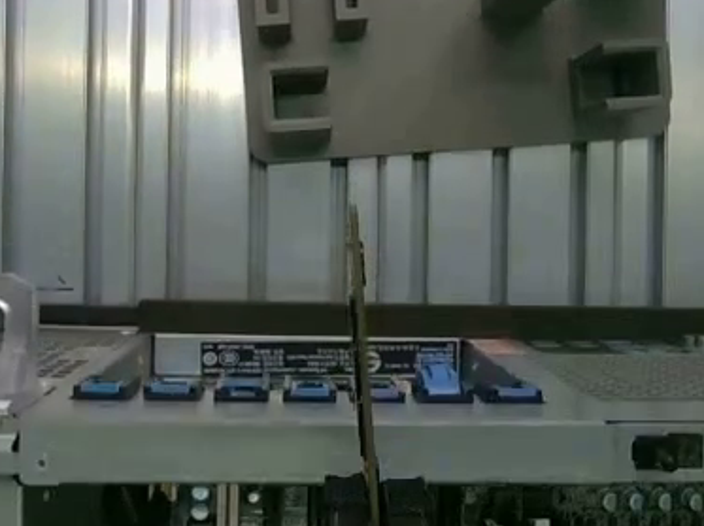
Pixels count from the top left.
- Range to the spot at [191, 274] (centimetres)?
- about 36 centimetres
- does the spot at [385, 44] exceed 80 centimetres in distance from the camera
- no
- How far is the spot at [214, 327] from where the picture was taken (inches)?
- about 14 inches
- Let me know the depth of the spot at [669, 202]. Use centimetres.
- about 38 centimetres
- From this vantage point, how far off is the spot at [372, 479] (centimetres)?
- about 15 centimetres
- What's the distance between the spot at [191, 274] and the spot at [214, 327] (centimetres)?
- about 3 centimetres
